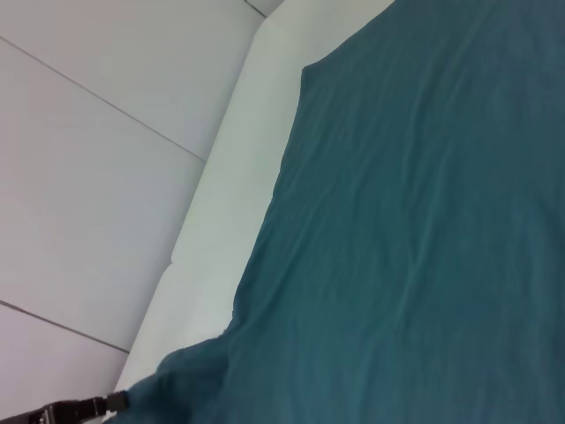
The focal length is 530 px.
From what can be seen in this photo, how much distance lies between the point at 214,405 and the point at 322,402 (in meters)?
0.17

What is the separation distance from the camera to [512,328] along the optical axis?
330mm

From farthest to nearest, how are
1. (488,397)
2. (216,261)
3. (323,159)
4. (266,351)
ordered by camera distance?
(216,261) → (323,159) → (266,351) → (488,397)

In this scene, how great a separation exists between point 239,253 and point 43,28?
538mm

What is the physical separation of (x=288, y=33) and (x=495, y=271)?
0.74 metres

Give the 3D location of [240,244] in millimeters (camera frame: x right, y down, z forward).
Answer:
(-64, 41, 720)

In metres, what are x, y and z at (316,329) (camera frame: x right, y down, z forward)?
(0.026, 0.105, 0.491)

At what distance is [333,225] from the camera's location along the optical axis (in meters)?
0.55

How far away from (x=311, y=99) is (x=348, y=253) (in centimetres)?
32.5

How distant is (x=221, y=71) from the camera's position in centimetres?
110.1

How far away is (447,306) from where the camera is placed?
37.9 cm

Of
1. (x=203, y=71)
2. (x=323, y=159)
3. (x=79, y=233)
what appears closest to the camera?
(x=323, y=159)

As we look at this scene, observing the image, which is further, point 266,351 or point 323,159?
point 323,159

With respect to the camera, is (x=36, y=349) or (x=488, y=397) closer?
(x=488, y=397)

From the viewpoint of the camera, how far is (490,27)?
49.9cm

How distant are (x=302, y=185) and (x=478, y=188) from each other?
27.5 centimetres

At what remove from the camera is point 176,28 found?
104.8 cm

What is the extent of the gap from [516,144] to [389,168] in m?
0.14

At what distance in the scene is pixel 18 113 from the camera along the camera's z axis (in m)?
0.86

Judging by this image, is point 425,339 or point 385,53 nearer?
point 425,339

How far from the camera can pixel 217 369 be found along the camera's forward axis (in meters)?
0.58

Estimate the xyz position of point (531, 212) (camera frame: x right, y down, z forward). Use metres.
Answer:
(0.162, -0.001, 0.360)

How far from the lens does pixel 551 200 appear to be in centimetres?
35.2
